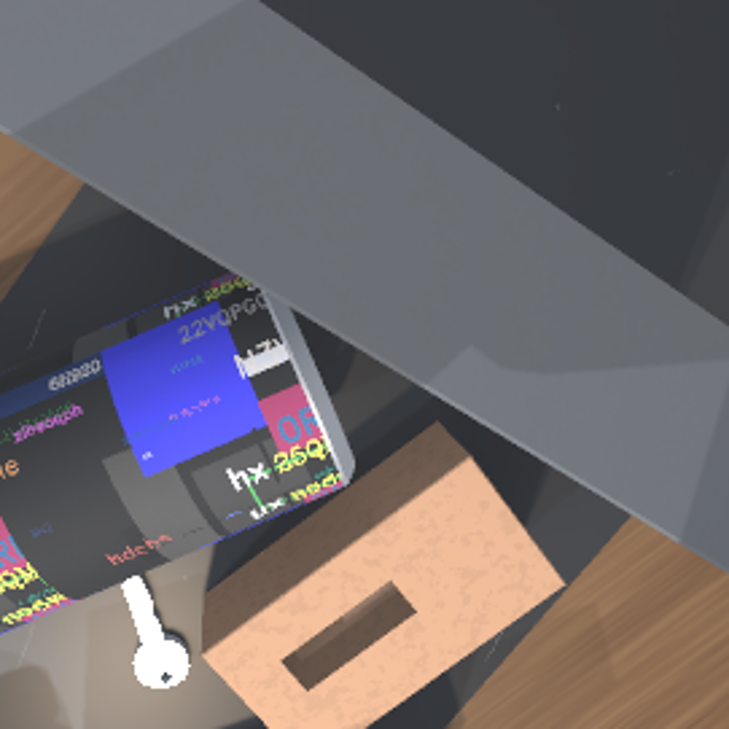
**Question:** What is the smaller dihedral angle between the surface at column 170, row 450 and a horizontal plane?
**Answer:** Around 6°.

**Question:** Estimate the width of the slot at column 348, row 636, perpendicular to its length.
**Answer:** Around 0.014 metres.

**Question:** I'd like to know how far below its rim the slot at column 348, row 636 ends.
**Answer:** Around 0.016 metres.

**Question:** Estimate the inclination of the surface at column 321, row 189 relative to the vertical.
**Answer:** Around 90°.

